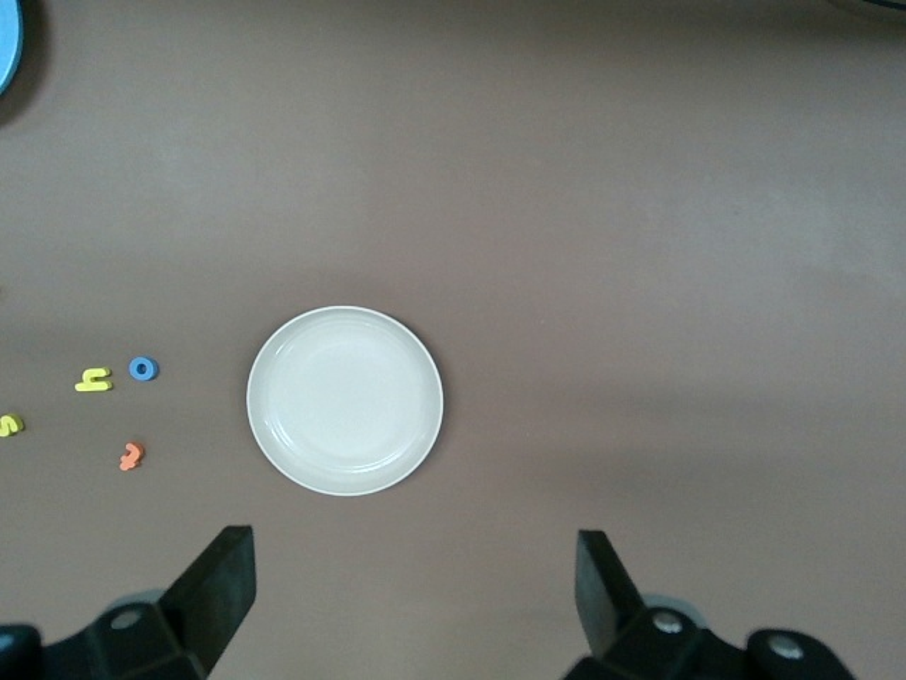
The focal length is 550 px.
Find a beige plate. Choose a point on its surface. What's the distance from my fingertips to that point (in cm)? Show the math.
Where the fingertips would meet: at (420, 541), depth: about 16.4 cm
Beige plate: at (343, 401), depth: about 57.4 cm
Forward = object depth - fingertip depth = 57.4 - 16.4 = 41.0 cm
Right of the fingertips: about -10.8 cm
Down from the fingertips: about 0.3 cm
Total distance = sqrt(forward^2 + right^2 + down^2) = sqrt(41.0^2 + (-10.8)^2 + 0.3^2) = 42.4 cm
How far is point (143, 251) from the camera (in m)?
0.554
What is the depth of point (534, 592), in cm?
61.3
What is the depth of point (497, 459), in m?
0.590
